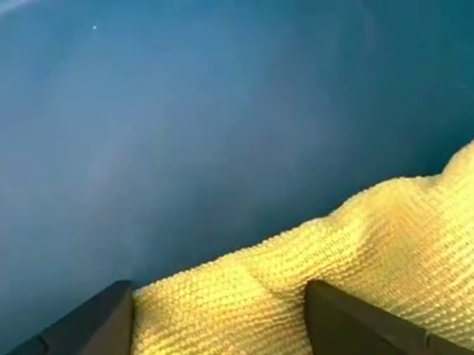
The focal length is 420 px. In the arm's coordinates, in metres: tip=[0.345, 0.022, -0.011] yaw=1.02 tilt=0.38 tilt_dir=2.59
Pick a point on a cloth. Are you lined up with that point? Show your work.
Cloth: pixel (464, 247)
Where the gripper would land: (233, 302)
Error right in the image ≈ 0.054 m
Error up in the image ≈ 0.015 m
Image right, in the arm's axes = (cos(yaw), sin(yaw)) = (cos(1.02), sin(1.02)) = (0.523, 0.852)
Image up, in the arm's axes = (-sin(yaw), cos(yaw)) = (-0.852, 0.523)
Move = error right * image right + error up * image up = 0.054 * (0.523, 0.852) + 0.015 * (-0.852, 0.523) = (0.015, 0.054) m
Target = tip + move = (0.345, 0.022) + (0.015, 0.054) = (0.360, 0.076) m
Length of the move = sqrt(0.015^2 + 0.054^2) = 0.056 m
Lined up (within 0.02 m)? 0.056 >= 0.02, so no
